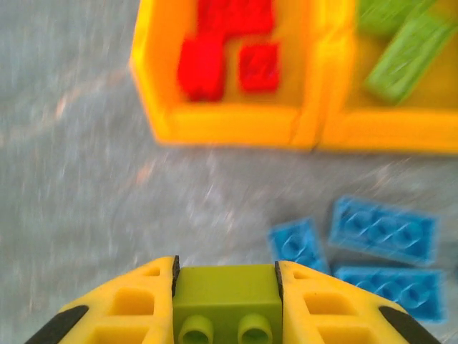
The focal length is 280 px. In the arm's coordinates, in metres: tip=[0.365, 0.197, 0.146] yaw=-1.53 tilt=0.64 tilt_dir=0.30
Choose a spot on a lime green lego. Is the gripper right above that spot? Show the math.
Lime green lego: at (227, 304)
Where the gripper would land: (233, 275)
Offset right in the image: about 0.004 m
Offset up in the image: about -0.002 m
Image right, in the arm's axes = (cos(yaw), sin(yaw)) = (cos(-1.53), sin(-1.53)) = (0.041, -0.999)
Image up, in the arm's axes = (-sin(yaw), cos(yaw)) = (0.999, 0.041)
Move = offset right * image right + offset up * image up = 0.004 * (0.041, -0.999) + (-0.002) * (0.999, 0.041) = (-0.002, -0.004) m
Goal = tip + move = (0.365, 0.197) + (-0.002, -0.004) = (0.363, 0.193) m
Distance to move = sqrt((-0.002)^2 + (-0.004)^2) = 0.004 m
Lined up (within 0.02 m)? 0.004 < 0.02, so yes
